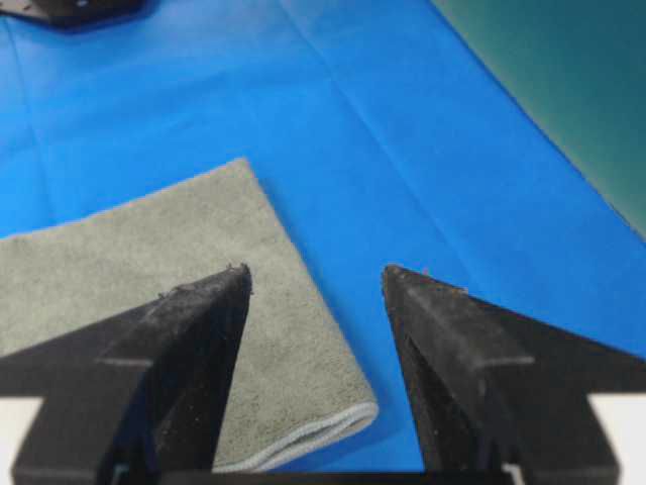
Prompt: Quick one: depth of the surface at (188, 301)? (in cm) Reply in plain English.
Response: Measured from the camera, the surface at (188, 301) is 11.9cm away.

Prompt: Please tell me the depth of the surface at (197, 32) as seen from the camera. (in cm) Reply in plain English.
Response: Along the camera's viewing axis, the surface at (197, 32) is 67.4cm out.

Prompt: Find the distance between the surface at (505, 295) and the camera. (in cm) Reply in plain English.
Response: The camera sees the surface at (505, 295) at a depth of 44.8cm.

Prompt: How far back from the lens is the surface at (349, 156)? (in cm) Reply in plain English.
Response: From where the picture was taken, the surface at (349, 156) is about 54.5cm away.

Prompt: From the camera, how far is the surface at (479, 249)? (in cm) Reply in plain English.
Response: The distance from the camera to the surface at (479, 249) is 47.6cm.

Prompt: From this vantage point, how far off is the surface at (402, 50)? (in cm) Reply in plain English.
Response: The surface at (402, 50) lies at roughly 64.6cm from the camera.

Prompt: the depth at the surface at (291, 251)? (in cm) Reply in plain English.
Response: The camera is separated from the surface at (291, 251) by 46.1cm.

